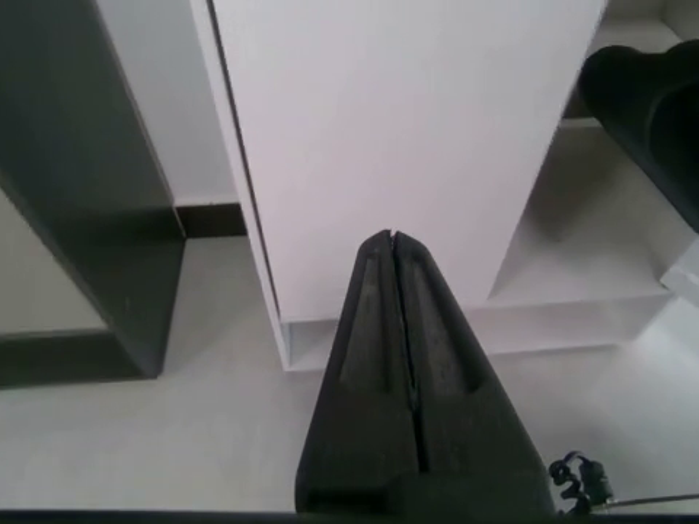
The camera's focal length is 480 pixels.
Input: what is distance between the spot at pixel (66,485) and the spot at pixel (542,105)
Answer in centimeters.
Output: 58.0 centimetres or so.
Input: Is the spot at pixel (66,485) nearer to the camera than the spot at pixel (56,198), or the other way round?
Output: The spot at pixel (56,198) is closest.
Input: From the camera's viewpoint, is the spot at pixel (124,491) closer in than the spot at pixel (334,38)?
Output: no
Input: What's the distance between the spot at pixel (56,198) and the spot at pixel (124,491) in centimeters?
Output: Close to 31.8 centimetres.
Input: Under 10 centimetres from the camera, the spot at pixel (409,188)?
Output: no
